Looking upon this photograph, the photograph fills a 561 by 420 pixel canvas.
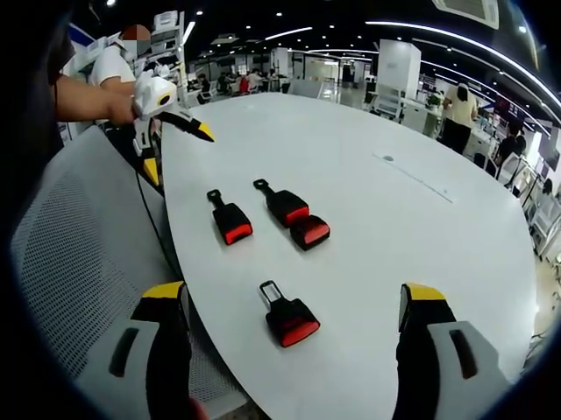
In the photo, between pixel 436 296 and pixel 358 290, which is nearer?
pixel 436 296

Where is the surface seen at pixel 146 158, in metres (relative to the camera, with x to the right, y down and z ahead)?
(-0.257, -0.095, 0.260)

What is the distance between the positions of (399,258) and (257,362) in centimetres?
27.0

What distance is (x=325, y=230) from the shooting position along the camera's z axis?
292 mm

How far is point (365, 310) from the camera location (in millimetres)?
209

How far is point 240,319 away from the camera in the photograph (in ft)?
0.656

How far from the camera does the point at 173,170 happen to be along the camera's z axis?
19.01 inches

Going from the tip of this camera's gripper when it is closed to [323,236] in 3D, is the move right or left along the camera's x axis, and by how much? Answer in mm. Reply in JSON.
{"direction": "right", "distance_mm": 55}

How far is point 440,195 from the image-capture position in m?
0.430

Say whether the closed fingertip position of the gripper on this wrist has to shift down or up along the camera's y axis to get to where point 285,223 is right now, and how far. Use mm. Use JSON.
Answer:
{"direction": "up", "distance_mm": 40}

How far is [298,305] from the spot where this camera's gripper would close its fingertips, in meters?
0.092

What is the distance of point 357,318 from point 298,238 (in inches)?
5.98

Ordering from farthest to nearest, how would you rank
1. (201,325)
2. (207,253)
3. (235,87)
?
1. (235,87)
2. (207,253)
3. (201,325)

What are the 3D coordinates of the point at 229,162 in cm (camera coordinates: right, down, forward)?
(-16.5, -13.8, 50.4)

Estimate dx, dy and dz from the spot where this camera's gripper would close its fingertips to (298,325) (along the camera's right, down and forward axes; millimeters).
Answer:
(9, 70, 56)

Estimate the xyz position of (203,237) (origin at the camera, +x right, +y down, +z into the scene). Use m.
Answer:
(-0.145, 0.048, 0.300)

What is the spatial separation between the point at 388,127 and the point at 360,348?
107.8 centimetres

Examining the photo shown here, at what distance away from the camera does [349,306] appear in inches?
8.45

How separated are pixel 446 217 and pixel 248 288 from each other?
49.5 cm

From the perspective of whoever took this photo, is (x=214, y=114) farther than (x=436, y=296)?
Yes

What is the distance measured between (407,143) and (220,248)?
896 millimetres

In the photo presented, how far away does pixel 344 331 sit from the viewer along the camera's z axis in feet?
0.619

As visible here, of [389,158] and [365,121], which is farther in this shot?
[365,121]

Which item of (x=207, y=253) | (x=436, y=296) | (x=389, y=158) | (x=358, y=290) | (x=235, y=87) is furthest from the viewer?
(x=235, y=87)

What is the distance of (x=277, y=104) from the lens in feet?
3.695

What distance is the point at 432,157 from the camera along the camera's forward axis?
2.093 ft

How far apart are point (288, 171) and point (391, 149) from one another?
490 mm
